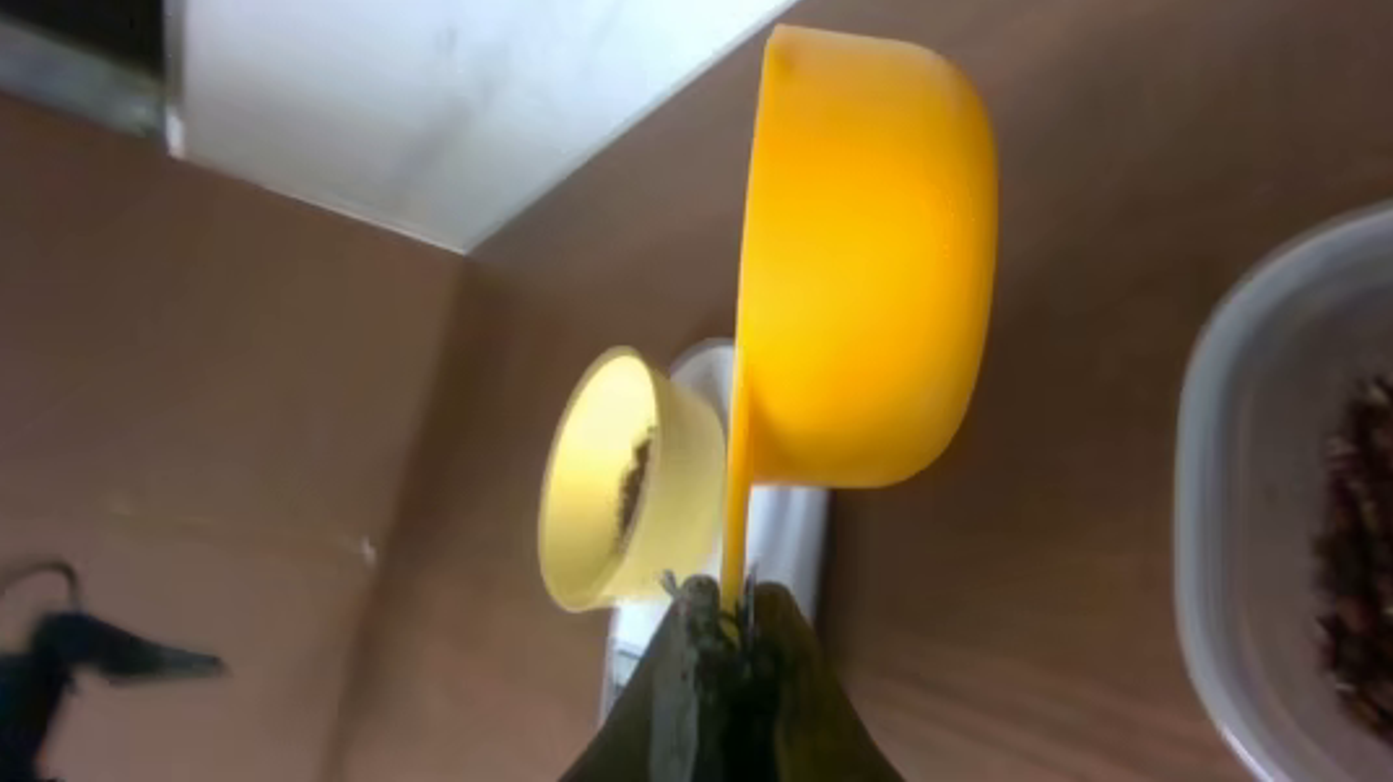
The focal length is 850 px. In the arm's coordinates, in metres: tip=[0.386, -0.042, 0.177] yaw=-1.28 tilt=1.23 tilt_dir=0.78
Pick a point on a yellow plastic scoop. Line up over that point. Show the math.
Yellow plastic scoop: pixel (871, 172)
Going straight down, the gripper lands at: (1250, 706)
Gap right in the picture ≈ 0.020 m (measured in the arm's xy plane; from this camera angle, the point appears left of the landing spot)
Gap up in the picture ≈ 0.056 m
Picture right, in the arm's axes = (cos(yaw), sin(yaw)) = (cos(-1.28), sin(-1.28)) = (0.287, -0.958)
Picture up, in the arm's axes = (-sin(yaw), cos(yaw)) = (0.958, 0.287)
Move = gap right * picture right + gap up * picture up = 0.020 * (0.287, -0.958) + 0.056 * (0.958, 0.287) = (0.059, -0.003) m
New position = tip + move = (0.386, -0.042) + (0.059, -0.003) = (0.445, -0.045) m
Length of the move = sqrt(0.059^2 + (-0.003)^2) = 0.059 m
Lined up before the move (within 0.02 m)? 0.059 >= 0.02, so no
